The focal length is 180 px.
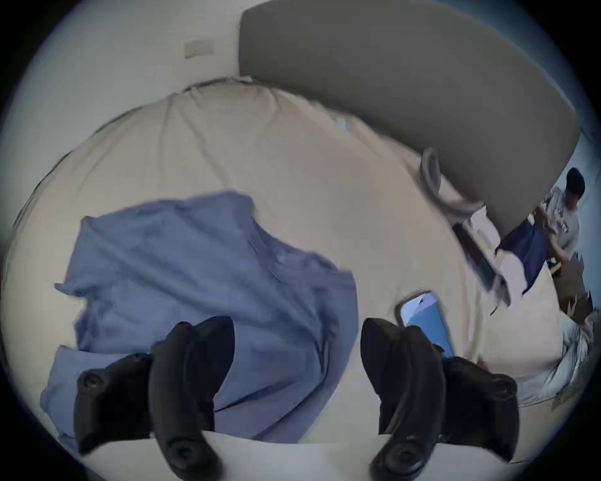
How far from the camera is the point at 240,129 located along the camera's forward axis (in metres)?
0.370

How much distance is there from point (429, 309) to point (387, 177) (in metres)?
0.262

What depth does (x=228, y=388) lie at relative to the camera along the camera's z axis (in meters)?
0.131

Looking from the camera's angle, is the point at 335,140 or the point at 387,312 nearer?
the point at 387,312

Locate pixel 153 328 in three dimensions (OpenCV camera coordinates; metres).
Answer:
(-0.161, 0.097, 0.140)

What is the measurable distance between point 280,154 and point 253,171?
0.072 metres

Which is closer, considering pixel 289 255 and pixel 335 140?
pixel 289 255

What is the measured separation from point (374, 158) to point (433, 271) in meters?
0.271

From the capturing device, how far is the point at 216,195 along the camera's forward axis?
238 millimetres

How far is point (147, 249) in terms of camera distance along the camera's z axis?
185 millimetres

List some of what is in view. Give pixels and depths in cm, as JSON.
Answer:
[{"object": "shirt", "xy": [191, 276], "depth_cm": 17.9}]

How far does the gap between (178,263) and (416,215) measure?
382 millimetres

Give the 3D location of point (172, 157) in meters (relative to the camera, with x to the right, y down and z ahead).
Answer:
(-0.265, -0.173, 0.289)

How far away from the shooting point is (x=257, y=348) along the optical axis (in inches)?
6.21

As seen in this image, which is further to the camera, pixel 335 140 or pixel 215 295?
pixel 335 140

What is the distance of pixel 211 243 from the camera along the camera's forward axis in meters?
0.202

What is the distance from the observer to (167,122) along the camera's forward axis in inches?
15.15

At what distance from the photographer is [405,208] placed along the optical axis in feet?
0.960
